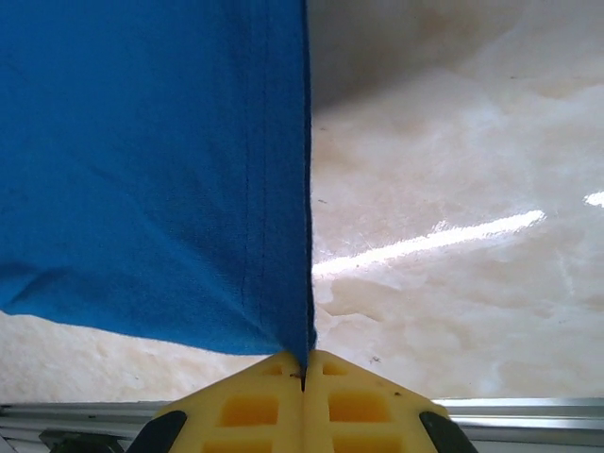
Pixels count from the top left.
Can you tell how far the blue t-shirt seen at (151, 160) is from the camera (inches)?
Approx. 7 in.
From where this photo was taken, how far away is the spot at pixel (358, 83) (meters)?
Approx. 0.14 m.
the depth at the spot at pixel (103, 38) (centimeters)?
Approx. 16 cm.
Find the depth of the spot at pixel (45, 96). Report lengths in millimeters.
Approx. 196 mm.
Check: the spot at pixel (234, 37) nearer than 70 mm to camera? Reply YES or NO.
NO.
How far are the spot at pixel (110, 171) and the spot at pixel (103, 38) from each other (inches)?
Approx. 3 in.
